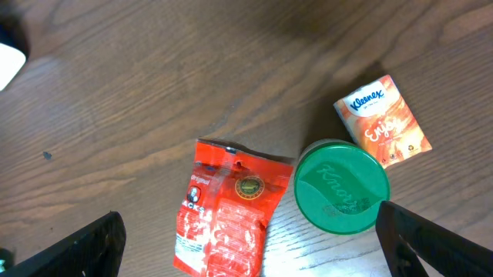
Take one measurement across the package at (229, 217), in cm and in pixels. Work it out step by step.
Actual span ~ 9.2 cm
Edges: (181, 203), (266, 228)
Span in the image = sqrt((266 - 181)**2 + (228 - 203)**2) = 89 px
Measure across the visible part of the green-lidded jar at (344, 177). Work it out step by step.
Actual span ~ 6.3 cm
Edges: (316, 225), (361, 150)
Span in the image = sqrt((361 - 316)**2 + (225 - 150)**2) = 87 px
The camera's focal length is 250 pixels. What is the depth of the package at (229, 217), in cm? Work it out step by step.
Depth = focal length * actual span / span in the image = 250 * 9.2 / 89 = 25.8 cm
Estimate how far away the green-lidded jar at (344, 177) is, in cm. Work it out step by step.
Depth = focal length * actual span / span in the image = 250 * 6.3 / 87 = 18.1 cm
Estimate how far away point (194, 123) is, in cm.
29.4
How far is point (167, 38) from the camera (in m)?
0.299
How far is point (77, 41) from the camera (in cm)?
33.2
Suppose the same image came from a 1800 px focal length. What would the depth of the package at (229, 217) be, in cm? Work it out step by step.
Depth = focal length * actual span / span in the image = 1800 * 9.2 / 89 = 186.1 cm
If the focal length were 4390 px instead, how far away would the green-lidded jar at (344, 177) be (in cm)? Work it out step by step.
Depth = focal length * actual span / span in the image = 4390 * 6.3 / 87 = 317.9 cm
